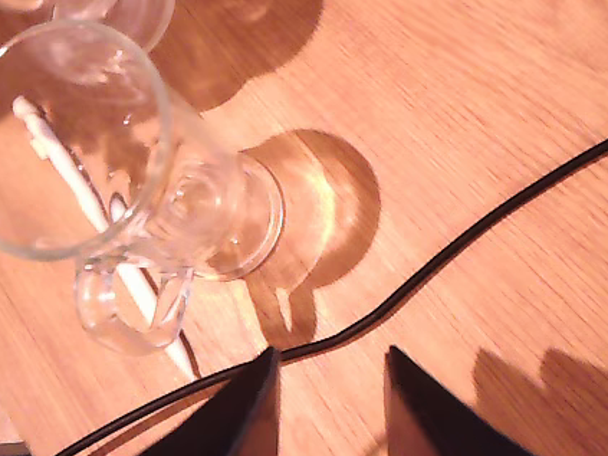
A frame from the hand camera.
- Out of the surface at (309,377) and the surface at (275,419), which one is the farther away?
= surface at (309,377)
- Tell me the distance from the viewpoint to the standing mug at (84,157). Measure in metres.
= 0.288
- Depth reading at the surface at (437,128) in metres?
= 0.258
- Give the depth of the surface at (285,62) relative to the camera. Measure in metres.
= 0.279
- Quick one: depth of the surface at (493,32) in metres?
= 0.259
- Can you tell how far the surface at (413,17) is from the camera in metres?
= 0.268
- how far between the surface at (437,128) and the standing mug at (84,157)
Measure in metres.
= 0.152
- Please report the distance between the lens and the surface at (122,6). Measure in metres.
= 0.254
